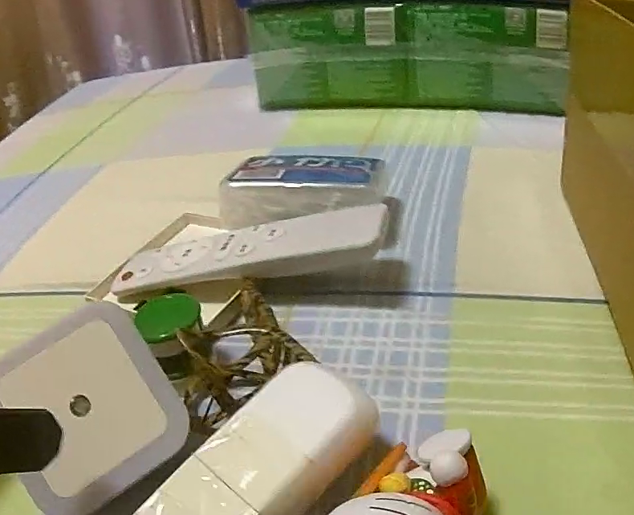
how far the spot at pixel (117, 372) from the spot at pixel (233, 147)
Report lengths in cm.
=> about 29.3cm
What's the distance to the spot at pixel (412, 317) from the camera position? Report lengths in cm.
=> about 26.6cm
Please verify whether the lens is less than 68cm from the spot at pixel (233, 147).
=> yes
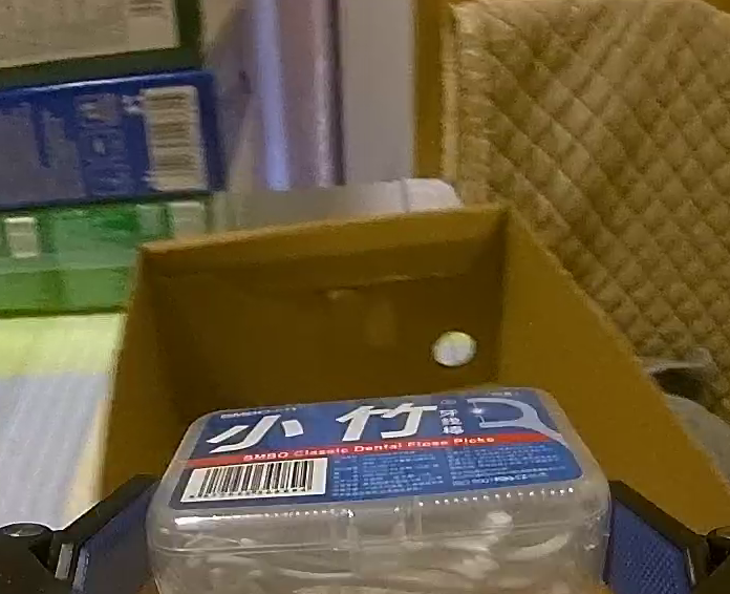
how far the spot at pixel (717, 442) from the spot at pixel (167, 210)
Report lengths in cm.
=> about 55.1cm
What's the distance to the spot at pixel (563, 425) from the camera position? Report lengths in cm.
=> about 13.6cm
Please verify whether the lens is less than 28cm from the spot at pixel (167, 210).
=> no
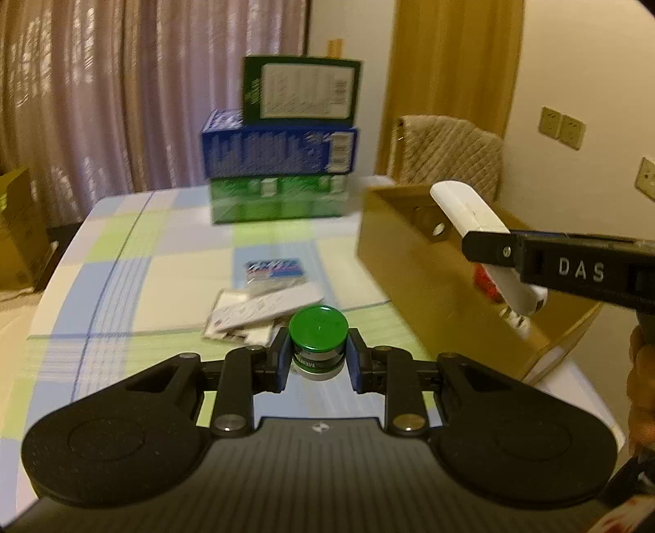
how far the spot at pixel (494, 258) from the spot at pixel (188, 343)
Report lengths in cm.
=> about 34.1cm
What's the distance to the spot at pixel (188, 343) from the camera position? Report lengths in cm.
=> about 34.4cm
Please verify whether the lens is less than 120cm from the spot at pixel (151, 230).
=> yes
